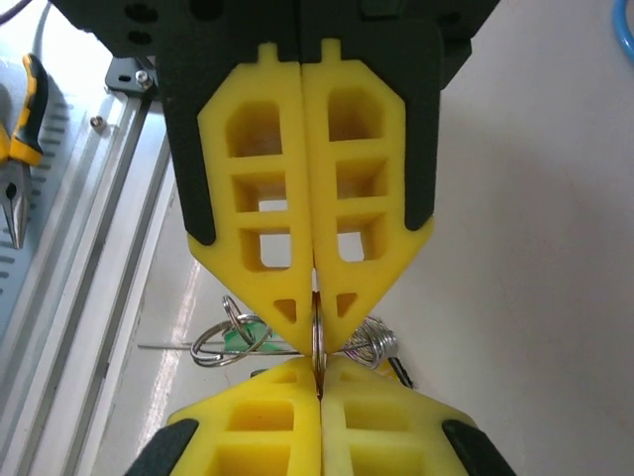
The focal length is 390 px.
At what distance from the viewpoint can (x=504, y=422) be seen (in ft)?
0.826

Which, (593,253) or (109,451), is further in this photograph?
(593,253)

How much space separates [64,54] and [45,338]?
23.7 cm

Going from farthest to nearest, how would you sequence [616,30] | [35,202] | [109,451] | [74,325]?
[616,30] → [35,202] → [74,325] → [109,451]

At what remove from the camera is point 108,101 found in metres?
0.317

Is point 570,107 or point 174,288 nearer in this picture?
point 174,288

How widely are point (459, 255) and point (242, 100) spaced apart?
24.2cm

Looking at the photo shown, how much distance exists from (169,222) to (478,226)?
230mm

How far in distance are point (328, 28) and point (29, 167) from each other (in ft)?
1.027

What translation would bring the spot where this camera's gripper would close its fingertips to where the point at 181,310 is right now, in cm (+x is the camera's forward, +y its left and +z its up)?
(17.9, 9.5, -1.8)

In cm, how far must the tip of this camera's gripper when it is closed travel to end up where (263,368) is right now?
18.0

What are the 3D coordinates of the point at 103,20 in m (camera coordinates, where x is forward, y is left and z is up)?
(0.080, 0.044, 0.045)

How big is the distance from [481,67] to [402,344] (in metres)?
0.235

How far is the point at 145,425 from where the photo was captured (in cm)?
25.4

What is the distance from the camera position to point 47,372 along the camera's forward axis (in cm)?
26.4

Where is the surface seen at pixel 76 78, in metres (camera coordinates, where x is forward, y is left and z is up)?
(0.324, 0.200, 0.133)

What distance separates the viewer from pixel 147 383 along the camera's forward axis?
0.856 ft

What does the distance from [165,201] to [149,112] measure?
0.081 metres

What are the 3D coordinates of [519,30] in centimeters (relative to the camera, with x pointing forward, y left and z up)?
(33.1, -17.6, 17.8)

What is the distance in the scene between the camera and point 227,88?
0.073m

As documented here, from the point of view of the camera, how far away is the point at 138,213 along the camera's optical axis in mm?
293

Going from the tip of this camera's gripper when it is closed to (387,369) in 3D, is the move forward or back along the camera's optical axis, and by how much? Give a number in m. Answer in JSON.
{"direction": "forward", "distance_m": 0.165}

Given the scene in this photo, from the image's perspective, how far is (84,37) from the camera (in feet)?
1.097

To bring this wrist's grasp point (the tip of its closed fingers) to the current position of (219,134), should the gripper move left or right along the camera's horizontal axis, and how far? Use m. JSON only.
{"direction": "left", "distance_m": 0.020}

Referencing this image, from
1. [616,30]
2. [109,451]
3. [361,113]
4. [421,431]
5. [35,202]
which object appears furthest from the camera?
[616,30]

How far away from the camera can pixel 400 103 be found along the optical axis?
7.5 cm

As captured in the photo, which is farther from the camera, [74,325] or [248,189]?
[74,325]
